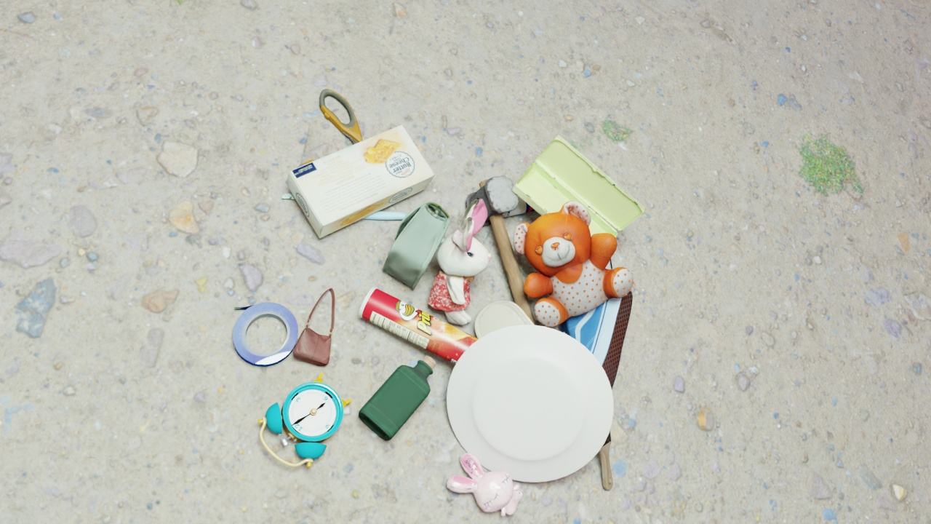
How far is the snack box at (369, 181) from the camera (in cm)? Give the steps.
Endpoints: (299, 208), (421, 152)
Actual span ≈ 21.4 cm
Apparent span = √((421 − 299)² + (208 − 152)²) = 134 px
Focal length ≈ 670 px
Distance from the camera = focal length × actual span / apparent span = 670 × 21.4 / 134 = 107.0 cm
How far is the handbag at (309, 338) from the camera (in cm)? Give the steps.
Endpoints: (328, 288), (317, 365)
Actual span ≈ 11.6 cm
Apparent span = √((328 − 317)² + (365 − 288)²) = 78 px
Distance from the camera = focal length × actual span / apparent span = 670 × 11.6 / 78 = 99.6 cm
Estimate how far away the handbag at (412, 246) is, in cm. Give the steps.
Endpoints: (436, 203), (396, 280)
Actual span ≈ 13.3 cm
Apparent span = √((436 − 396)² + (280 − 203)²) = 87 px
Distance from the camera = focal length × actual span / apparent span = 670 × 13.3 / 87 = 102.4 cm
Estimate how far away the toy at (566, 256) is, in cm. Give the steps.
Endpoints: (546, 213), (589, 311)
Actual span ≈ 16.6 cm
Apparent span = √((589 − 546)² + (311 − 213)²) = 107 px
Distance from the camera = focal length × actual span / apparent span = 670 × 16.6 / 107 = 103.9 cm
